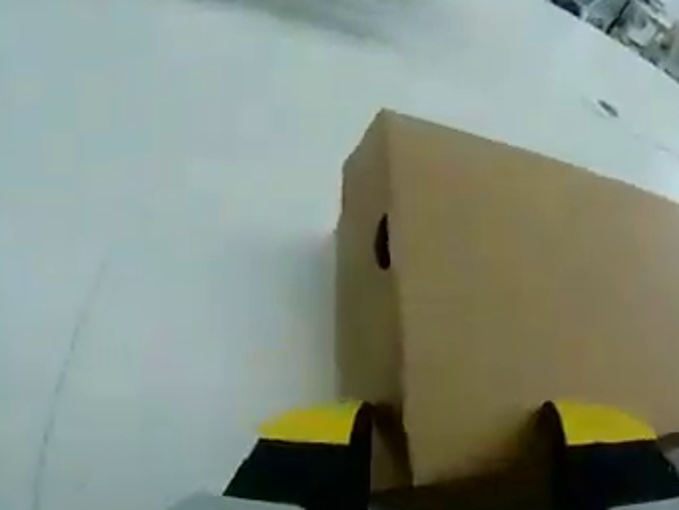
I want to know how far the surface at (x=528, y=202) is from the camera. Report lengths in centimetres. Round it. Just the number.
16

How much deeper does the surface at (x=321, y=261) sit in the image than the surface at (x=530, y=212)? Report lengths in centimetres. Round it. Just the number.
8

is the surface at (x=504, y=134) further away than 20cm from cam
Yes

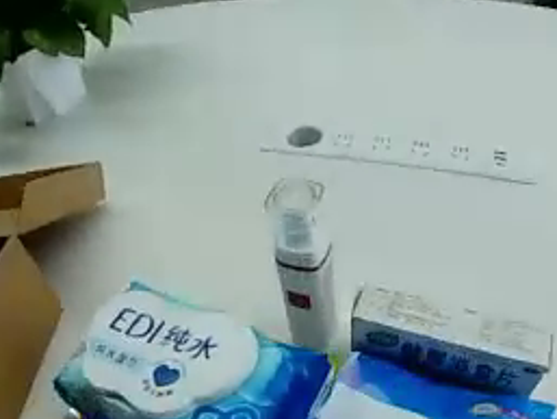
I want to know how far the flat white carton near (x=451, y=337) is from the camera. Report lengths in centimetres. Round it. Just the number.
22

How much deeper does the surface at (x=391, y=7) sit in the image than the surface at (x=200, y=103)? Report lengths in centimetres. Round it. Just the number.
21

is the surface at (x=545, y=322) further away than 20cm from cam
Yes

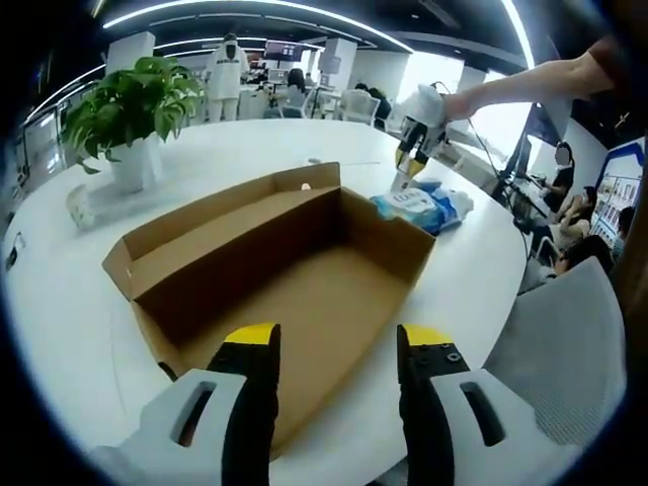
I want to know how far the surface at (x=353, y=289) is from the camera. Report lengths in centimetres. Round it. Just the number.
28

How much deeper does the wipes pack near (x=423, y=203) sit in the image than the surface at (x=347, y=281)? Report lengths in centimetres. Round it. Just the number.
9

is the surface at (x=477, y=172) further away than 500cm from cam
No

